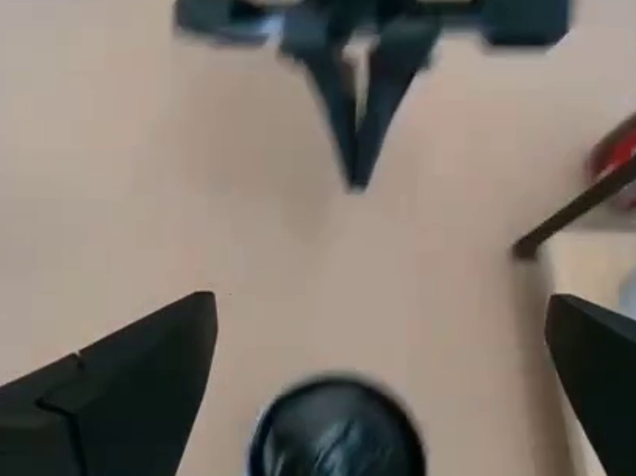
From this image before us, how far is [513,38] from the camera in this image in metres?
0.22

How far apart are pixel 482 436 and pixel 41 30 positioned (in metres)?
0.40

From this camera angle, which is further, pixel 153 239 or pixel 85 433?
pixel 153 239

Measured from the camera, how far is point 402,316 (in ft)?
1.07

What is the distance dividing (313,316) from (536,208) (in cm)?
18.5

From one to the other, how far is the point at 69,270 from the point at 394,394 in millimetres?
209

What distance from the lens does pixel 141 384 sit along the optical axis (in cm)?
7.5

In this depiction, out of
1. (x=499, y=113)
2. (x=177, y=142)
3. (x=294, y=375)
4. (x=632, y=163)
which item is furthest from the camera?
(x=499, y=113)

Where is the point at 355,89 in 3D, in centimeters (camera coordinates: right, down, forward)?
(2.0, -7.7, 25.9)

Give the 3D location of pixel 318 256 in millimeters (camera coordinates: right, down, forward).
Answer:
(0, 12, 332)

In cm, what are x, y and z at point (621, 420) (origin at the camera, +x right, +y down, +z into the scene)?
(5.0, 3.0, 8.1)

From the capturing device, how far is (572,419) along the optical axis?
0.942ft

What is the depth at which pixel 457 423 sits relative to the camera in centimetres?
30.8

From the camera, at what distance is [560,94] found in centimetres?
40.4

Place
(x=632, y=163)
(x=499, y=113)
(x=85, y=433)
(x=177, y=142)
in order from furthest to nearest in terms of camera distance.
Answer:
(x=499, y=113)
(x=177, y=142)
(x=632, y=163)
(x=85, y=433)

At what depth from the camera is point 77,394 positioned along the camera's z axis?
0.211ft

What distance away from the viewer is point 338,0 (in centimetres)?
23.4

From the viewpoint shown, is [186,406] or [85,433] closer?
[85,433]

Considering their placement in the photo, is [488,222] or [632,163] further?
[488,222]

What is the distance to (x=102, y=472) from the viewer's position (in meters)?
0.07

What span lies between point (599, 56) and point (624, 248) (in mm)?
205

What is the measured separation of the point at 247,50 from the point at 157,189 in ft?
0.42

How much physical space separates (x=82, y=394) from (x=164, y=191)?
281 millimetres
